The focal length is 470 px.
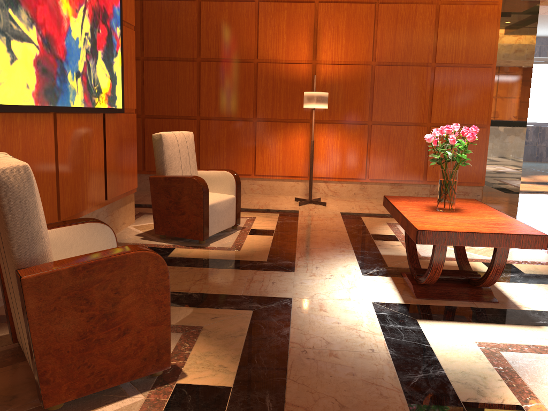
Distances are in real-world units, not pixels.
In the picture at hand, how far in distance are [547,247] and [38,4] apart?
3.29 m

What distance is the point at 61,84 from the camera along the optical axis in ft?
10.4

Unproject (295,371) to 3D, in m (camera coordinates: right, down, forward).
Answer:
(0.10, 0.85, 2.16)

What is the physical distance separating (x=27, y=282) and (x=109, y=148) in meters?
2.63

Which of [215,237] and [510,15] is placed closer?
[215,237]

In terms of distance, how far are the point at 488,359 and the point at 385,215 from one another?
3.34m

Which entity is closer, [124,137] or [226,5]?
[124,137]

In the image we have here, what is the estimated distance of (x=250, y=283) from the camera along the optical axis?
10.7ft

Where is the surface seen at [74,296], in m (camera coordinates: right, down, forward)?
(-0.75, 0.41, 1.78)

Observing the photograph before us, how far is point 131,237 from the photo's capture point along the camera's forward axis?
435 cm

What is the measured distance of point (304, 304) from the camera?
294 centimetres

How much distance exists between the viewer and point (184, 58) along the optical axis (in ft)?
21.7

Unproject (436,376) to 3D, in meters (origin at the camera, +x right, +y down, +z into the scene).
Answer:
(0.74, 0.86, 2.16)

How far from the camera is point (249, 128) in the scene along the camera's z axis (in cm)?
667

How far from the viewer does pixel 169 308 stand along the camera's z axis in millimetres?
2032

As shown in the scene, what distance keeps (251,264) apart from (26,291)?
2.14m

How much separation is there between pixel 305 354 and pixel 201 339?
21.4 inches

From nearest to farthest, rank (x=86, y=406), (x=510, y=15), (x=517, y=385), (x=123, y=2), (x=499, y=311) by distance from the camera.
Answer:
(x=86, y=406) < (x=517, y=385) < (x=499, y=311) < (x=123, y=2) < (x=510, y=15)

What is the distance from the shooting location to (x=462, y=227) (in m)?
2.78

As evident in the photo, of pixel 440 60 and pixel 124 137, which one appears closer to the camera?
pixel 124 137

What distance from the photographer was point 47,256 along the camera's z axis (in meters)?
1.81

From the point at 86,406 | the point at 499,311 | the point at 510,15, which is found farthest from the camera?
the point at 510,15

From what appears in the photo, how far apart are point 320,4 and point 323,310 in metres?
4.75
